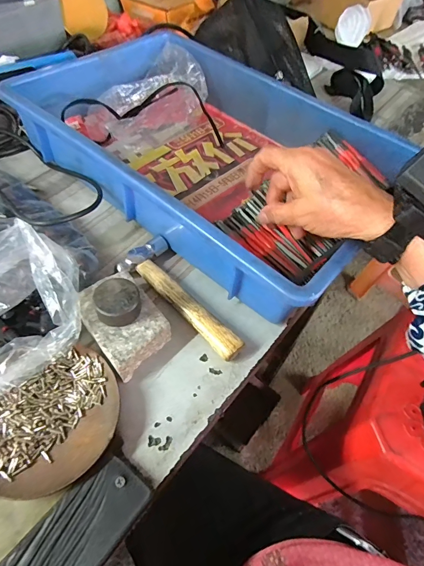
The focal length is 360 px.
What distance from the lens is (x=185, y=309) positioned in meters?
0.339

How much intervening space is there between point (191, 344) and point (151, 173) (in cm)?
24.4

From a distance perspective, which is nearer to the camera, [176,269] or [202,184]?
[176,269]

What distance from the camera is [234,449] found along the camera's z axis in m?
0.891

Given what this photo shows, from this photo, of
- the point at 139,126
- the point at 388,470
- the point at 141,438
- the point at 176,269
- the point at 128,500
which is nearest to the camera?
the point at 128,500

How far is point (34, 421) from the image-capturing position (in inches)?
10.42

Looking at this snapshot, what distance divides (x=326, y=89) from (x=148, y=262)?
0.528m

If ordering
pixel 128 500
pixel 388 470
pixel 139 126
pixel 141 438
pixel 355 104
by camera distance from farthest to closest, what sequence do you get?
pixel 355 104 → pixel 139 126 → pixel 388 470 → pixel 141 438 → pixel 128 500

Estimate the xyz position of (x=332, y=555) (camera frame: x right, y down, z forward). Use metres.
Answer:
(0.114, 0.258, 0.336)

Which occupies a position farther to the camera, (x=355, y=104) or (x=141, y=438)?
(x=355, y=104)

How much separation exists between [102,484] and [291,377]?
34.10 inches

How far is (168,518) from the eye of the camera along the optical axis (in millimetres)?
384

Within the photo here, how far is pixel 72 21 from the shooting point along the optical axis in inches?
22.25

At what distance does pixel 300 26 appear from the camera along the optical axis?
0.711 metres

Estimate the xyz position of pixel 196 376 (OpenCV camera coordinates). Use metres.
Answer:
(-0.014, 0.083, 0.316)

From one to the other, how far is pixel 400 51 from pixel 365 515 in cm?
102.6

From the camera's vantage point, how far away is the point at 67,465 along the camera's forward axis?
0.826 feet

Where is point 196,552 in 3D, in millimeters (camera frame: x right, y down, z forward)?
(-16, 277, 362)

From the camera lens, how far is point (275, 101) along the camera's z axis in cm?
50.6

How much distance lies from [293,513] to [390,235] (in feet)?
0.993

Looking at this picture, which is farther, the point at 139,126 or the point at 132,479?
the point at 139,126

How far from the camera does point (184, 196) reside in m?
0.458

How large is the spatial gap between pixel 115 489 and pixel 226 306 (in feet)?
0.613
